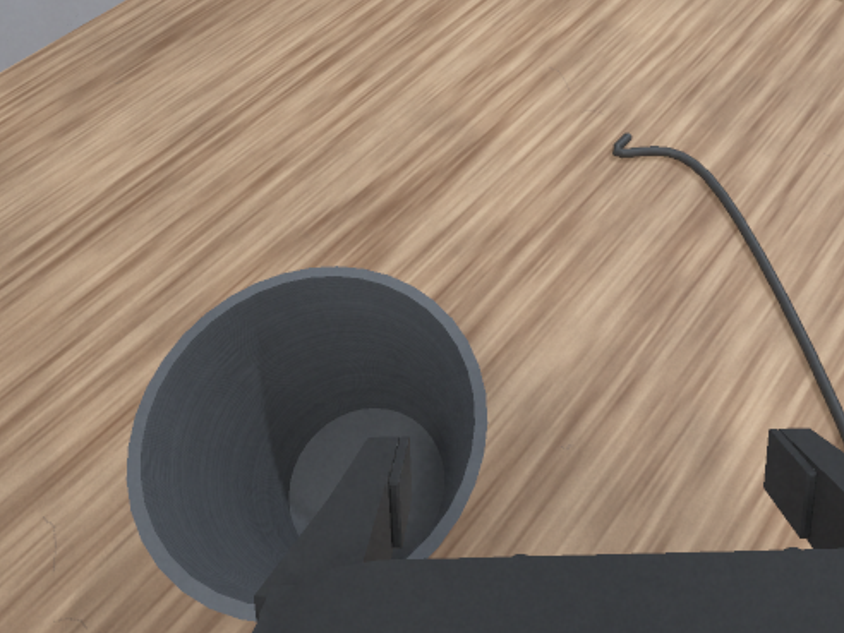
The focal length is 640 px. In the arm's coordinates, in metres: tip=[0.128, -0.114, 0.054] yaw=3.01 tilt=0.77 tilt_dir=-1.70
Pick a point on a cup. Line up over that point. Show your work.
Cup: at (297, 424)
Where the gripper would land if lowered straight down: (553, 525)
Error right in the picture ≈ -0.085 m
Error up in the picture ≈ 0.031 m
Picture right, in the arm's axes = (cos(yaw), sin(yaw)) = (cos(3.01), sin(3.01)) = (-0.991, 0.131)
Picture up, in the arm's axes = (-sin(yaw), cos(yaw)) = (-0.131, -0.991)
Move = error right × picture right + error up × picture up = -0.085 × (-0.991, 0.131) + 0.031 × (-0.131, -0.991) = (0.080, -0.042) m
Goal = tip + move = (0.128, -0.114) + (0.080, -0.042) = (0.208, -0.156) m
Length of the move = √(0.080² + (-0.042)²) = 0.090 m
Lined up already (within 0.02 m)? 0.090 ≥ 0.02, so no
